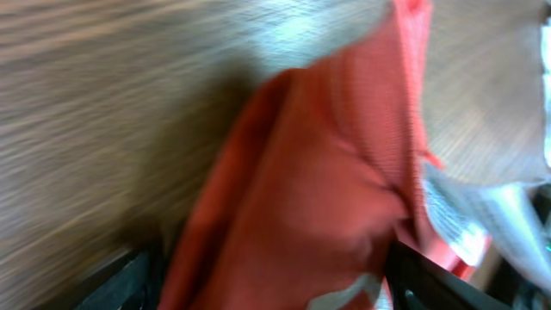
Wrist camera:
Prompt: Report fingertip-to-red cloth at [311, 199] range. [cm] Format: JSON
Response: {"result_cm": 2.5}

